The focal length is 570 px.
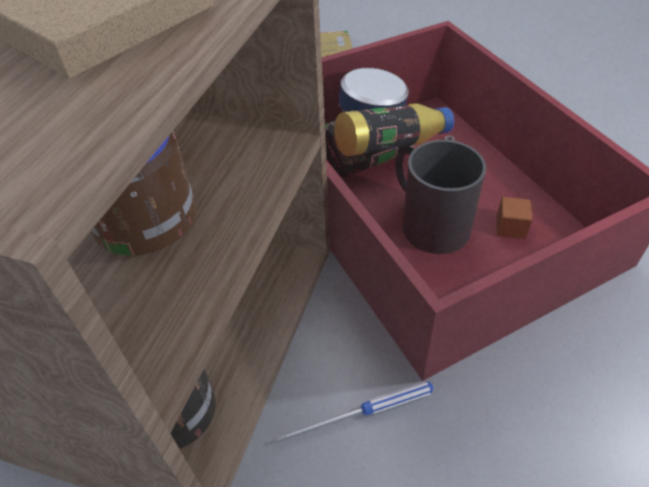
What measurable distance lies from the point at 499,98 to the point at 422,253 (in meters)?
0.246

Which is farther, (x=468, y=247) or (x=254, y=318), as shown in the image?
(x=468, y=247)

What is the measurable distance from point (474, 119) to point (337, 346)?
411 millimetres

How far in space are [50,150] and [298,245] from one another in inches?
16.41

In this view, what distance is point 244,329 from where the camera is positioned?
1.937 feet

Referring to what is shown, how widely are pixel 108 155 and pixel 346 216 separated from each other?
34.5 centimetres

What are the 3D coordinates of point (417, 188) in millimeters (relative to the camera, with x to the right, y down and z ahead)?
(100, -59, 603)

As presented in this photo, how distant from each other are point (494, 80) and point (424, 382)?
41.6 cm

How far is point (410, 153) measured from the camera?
64.8 cm

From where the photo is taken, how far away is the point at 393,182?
2.438 feet

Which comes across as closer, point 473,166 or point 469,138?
point 473,166

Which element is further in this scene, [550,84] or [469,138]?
[550,84]

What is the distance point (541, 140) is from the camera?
69.2 cm

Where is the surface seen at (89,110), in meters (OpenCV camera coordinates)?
(-0.111, -0.063, 0.275)

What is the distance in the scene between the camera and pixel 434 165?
26.05 inches

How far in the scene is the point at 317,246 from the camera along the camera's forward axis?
651mm

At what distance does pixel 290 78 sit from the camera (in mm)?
491

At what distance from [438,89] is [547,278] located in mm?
424

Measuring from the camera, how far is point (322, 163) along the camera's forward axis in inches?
21.85

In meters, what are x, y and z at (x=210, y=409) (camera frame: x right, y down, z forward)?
(-0.101, 0.148, 0.512)

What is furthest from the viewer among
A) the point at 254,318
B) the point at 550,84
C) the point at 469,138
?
the point at 550,84

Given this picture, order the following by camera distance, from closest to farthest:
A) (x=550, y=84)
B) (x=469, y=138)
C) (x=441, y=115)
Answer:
1. (x=441, y=115)
2. (x=469, y=138)
3. (x=550, y=84)

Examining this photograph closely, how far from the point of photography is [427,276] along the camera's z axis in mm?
638
